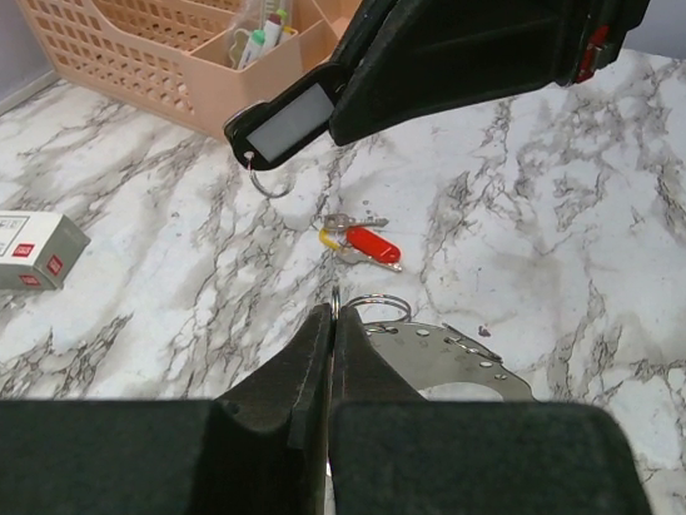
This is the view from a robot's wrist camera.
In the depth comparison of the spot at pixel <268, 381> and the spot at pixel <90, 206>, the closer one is the spot at pixel <268, 381>.
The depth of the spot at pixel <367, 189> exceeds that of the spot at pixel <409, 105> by 11 inches.
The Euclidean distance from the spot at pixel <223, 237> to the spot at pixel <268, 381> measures 13 inches.
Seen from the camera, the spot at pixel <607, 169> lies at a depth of 17 inches.
